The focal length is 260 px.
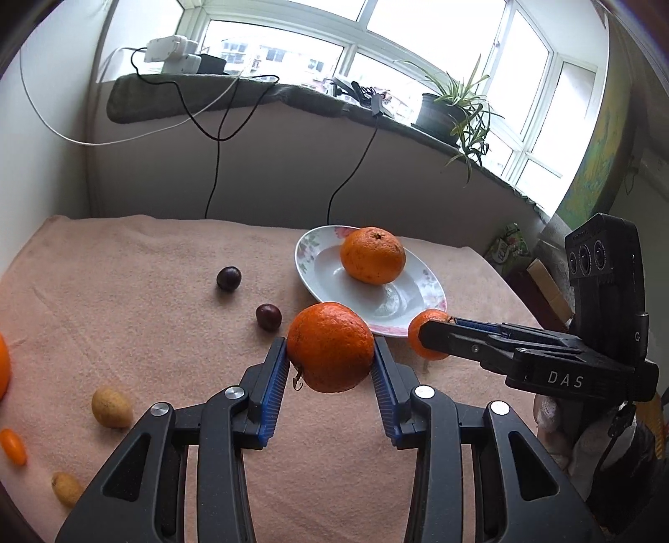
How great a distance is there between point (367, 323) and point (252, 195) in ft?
1.061

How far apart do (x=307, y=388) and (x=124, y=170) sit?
45.7cm

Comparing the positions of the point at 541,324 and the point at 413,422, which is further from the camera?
the point at 541,324

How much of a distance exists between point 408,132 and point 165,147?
462 millimetres

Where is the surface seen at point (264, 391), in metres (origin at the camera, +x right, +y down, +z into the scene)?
(-0.022, 0.038, 0.078)

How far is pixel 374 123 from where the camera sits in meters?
0.415

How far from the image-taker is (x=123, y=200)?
0.345 meters

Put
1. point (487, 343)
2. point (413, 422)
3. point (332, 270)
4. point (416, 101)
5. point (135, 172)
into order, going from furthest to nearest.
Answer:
point (416, 101) > point (135, 172) > point (332, 270) > point (487, 343) > point (413, 422)

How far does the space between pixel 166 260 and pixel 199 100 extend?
270 mm

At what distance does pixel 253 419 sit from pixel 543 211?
1.253 m

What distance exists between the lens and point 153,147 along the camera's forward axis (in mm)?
312

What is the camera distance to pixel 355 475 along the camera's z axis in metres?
0.134

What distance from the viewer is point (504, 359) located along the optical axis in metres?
0.103

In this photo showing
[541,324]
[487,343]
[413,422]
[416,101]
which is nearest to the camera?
[413,422]

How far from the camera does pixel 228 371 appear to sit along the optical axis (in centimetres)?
17.1

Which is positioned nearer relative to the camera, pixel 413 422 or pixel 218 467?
pixel 218 467

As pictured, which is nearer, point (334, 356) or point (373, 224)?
point (334, 356)

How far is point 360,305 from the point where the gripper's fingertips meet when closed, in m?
0.143

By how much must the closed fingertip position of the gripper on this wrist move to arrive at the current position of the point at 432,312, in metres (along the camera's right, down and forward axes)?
(0.070, -0.011, 0.034)

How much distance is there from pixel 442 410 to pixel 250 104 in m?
0.443

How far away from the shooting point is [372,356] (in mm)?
104

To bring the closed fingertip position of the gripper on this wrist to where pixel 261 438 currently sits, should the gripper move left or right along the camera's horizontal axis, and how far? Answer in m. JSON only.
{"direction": "left", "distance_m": 0.020}

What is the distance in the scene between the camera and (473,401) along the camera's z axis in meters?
0.206

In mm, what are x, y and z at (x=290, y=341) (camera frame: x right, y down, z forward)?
(-16, 26, 104)

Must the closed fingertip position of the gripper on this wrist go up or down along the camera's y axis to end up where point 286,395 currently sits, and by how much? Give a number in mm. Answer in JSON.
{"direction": "down", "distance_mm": 51}

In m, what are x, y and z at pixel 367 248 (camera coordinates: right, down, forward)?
(0.040, -0.031, 0.265)

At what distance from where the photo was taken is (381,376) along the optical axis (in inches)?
3.57
